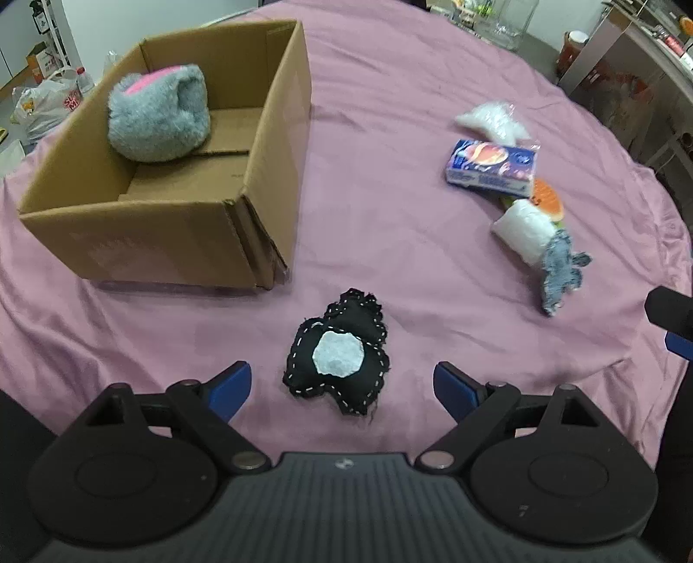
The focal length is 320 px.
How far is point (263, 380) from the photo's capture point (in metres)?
0.172

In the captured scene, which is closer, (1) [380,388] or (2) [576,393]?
(2) [576,393]

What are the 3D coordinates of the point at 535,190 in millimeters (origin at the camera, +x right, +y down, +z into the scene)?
(154, -79, 217)

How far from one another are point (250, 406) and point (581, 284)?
278mm

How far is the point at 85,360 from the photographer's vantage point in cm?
15.2

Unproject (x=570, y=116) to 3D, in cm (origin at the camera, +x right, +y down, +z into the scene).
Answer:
(33.1, -25.1, 33.1)

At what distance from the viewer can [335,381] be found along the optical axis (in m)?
0.160

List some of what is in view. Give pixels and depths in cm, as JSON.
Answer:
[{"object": "grey fluffy slipper", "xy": [158, 116], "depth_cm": 17.3}, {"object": "pink tablecloth", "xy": [390, 108], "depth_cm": 27.6}]

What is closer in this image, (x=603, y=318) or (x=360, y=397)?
(x=360, y=397)

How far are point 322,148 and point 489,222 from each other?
147mm

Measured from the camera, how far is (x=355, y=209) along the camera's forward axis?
22.4 centimetres

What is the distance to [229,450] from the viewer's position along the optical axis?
62 millimetres

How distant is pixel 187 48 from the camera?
193mm

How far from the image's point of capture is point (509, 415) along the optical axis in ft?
0.249

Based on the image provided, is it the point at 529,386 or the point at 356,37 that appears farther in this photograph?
the point at 356,37

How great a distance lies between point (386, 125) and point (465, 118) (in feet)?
0.281

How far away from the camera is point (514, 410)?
0.078m

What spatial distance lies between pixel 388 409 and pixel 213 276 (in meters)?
0.121
